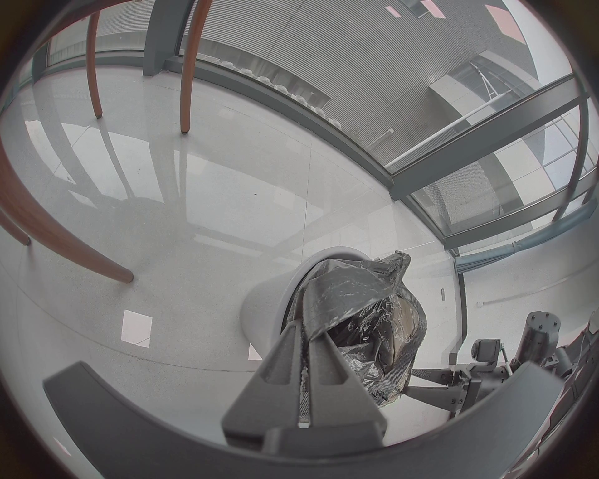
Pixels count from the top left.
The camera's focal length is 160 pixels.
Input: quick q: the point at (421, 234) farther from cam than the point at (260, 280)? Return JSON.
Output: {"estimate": true}
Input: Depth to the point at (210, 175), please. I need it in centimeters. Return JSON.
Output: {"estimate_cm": 34.7}
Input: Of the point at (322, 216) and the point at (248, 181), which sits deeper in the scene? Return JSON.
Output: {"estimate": "point at (322, 216)"}
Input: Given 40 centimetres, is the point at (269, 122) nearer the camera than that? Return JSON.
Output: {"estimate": false}
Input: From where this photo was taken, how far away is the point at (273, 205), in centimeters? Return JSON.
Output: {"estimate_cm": 42.9}
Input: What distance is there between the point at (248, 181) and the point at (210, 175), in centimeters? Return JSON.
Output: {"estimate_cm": 10.0}
